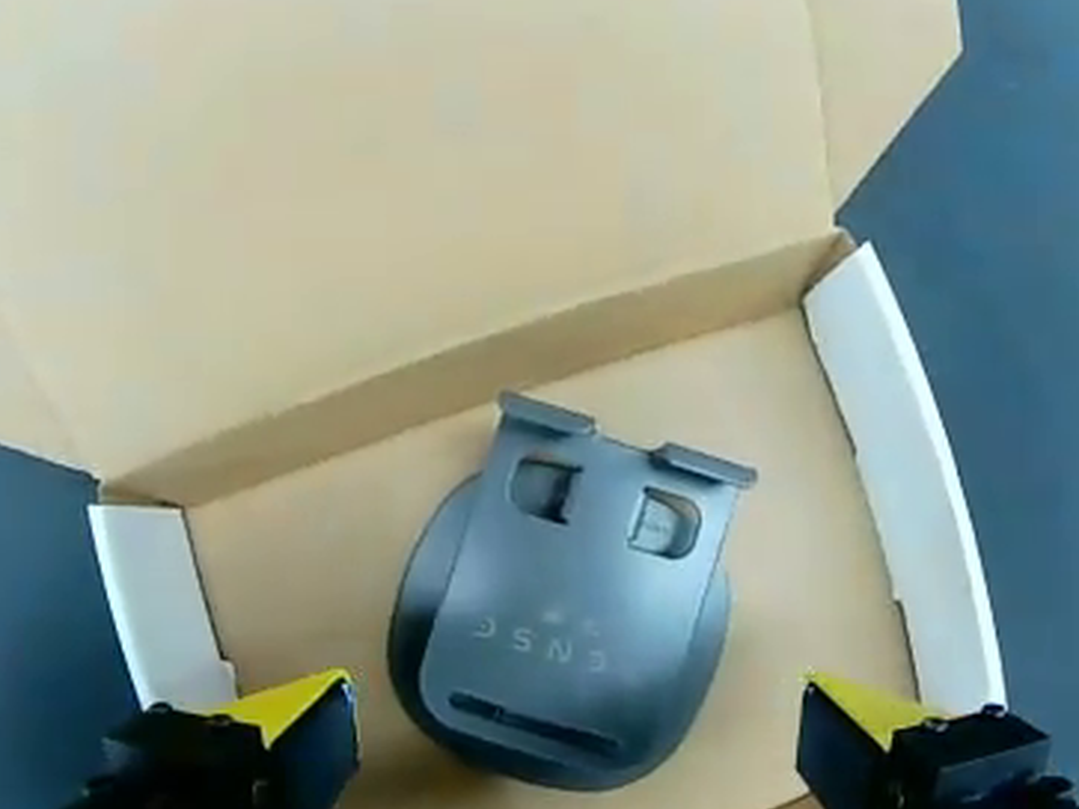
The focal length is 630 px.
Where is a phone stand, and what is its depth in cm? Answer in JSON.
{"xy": [563, 611], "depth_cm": 13.4}
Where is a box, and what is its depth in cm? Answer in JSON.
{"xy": [905, 462], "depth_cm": 13.3}
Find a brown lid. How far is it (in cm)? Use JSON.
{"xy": [373, 93], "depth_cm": 9.0}
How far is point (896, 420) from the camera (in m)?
0.132
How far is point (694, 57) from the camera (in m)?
0.099
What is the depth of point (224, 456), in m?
0.132
